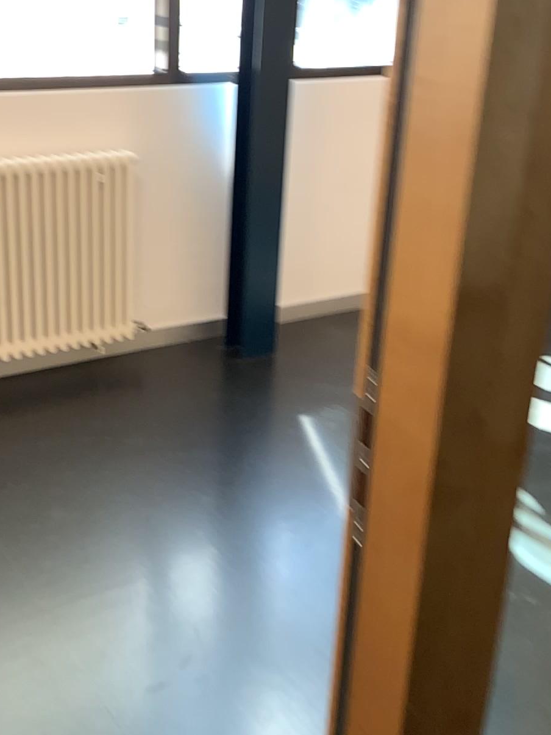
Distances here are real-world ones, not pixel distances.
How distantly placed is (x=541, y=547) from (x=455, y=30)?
1.02 m

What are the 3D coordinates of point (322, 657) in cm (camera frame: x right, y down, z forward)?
(11, 67, 234)

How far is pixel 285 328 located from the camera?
435 centimetres

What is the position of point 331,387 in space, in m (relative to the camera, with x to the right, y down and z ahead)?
(0.21, 0.07, 3.75)

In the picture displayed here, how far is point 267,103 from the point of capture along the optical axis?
354cm

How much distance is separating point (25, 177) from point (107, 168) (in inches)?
12.3

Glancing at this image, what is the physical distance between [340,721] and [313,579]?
4.62 feet

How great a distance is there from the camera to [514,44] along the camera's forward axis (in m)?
0.85

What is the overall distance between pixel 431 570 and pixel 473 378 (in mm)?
227

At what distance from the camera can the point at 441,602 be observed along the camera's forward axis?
1081 millimetres

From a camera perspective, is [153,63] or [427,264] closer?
[427,264]

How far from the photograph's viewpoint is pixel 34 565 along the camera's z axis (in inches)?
102

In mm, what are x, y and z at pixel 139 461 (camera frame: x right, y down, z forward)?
(-434, 297, 3120)

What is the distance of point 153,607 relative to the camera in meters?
2.46

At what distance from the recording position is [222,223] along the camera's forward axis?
12.8 feet

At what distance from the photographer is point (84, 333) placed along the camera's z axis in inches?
147

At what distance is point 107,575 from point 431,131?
1924 mm

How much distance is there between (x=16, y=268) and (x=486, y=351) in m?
2.80

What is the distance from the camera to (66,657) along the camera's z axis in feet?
7.46
